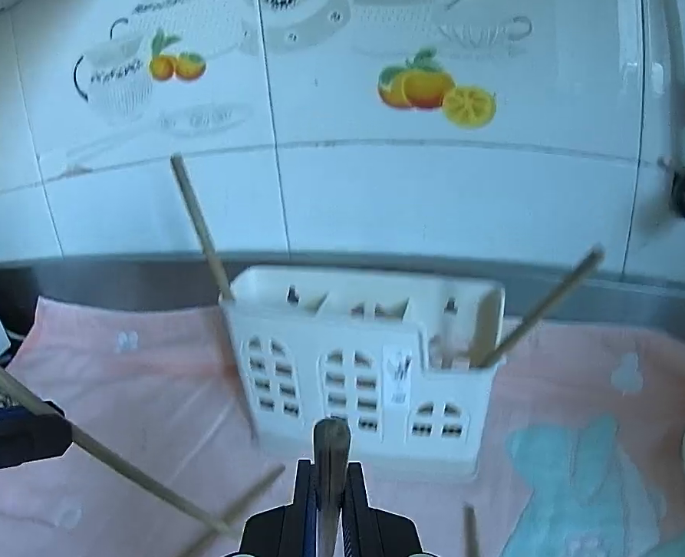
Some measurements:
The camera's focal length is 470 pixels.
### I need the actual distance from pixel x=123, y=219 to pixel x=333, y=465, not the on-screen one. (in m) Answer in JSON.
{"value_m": 0.487}

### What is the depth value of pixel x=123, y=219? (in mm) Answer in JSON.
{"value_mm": 509}

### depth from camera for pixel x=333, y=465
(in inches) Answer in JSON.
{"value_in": 4.3}

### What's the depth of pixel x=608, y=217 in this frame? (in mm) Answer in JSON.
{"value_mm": 377}

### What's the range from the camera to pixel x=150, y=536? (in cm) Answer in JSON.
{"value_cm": 29.5}

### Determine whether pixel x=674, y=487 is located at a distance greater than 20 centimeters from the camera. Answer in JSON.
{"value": true}

